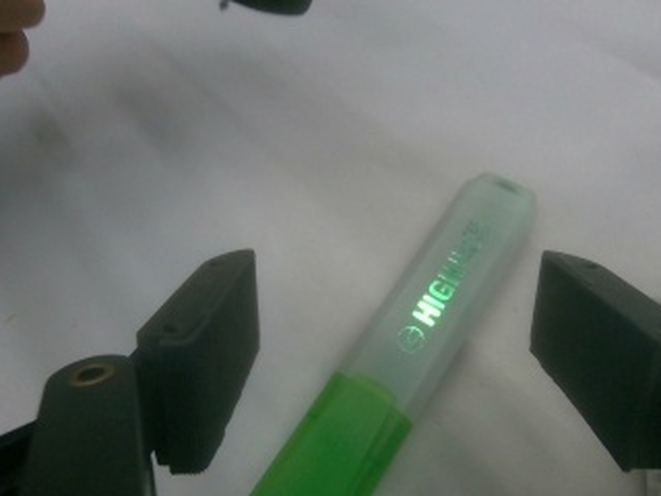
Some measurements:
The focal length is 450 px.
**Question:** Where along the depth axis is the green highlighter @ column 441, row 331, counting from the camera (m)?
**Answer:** 0.117 meters

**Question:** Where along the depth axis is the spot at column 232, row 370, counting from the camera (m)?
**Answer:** 0.081 meters

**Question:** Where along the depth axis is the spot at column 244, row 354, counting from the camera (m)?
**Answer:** 0.088 meters

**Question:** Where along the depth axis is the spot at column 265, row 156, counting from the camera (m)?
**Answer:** 0.176 meters

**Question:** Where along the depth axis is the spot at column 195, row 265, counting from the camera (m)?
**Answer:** 0.153 meters

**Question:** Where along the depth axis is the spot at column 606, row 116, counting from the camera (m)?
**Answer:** 0.167 meters

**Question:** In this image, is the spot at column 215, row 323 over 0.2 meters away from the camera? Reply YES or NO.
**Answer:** NO

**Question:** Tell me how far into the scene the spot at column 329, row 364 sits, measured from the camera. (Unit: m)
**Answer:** 0.130 meters

